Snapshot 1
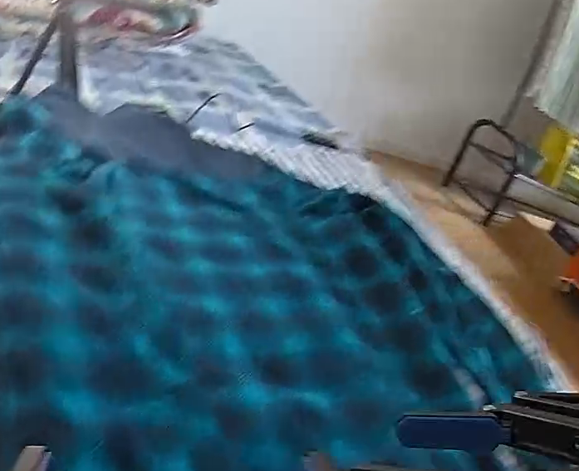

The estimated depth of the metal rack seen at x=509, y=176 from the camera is 2.20 m.
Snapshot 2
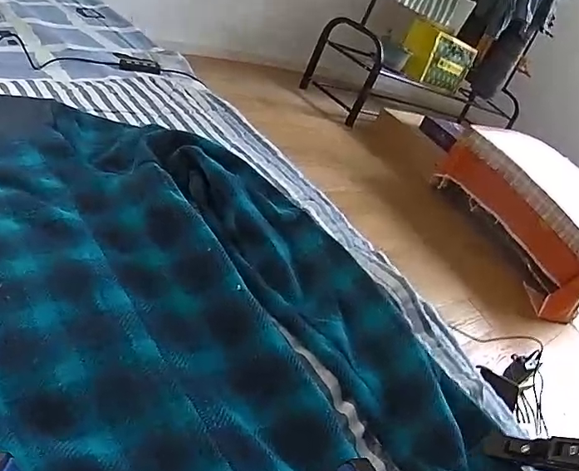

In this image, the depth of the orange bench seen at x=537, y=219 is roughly 1.72 m.
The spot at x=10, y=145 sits 0.48 m from the camera.
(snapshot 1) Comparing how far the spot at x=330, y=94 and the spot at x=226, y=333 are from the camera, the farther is the spot at x=330, y=94.
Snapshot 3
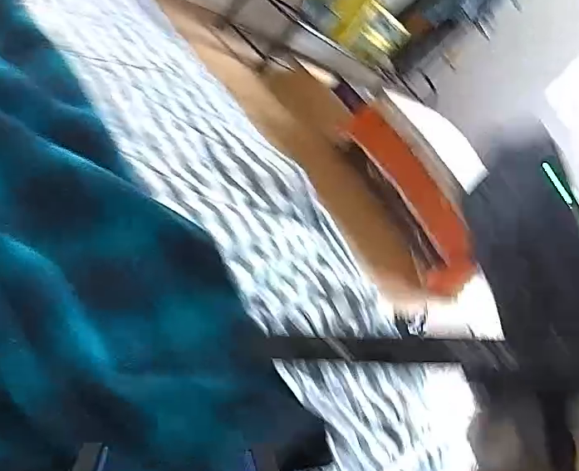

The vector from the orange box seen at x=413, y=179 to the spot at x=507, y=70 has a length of 1.87 m.
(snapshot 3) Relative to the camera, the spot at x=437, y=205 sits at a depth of 1.81 m.
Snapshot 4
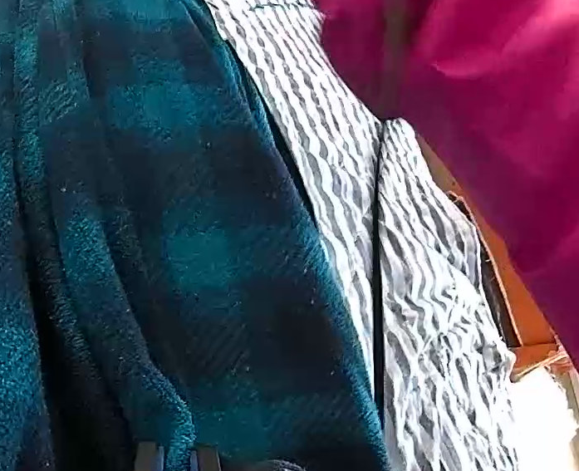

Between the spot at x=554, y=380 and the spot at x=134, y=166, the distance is 2.81 m.
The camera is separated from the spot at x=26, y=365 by 0.10 m.
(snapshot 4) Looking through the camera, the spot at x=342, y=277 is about 0.30 m away.
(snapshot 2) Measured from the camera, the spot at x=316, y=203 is 0.65 m away.
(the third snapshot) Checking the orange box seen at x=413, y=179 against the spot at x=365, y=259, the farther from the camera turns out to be the orange box seen at x=413, y=179.
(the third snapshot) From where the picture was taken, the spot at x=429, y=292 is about 1.83 m away.
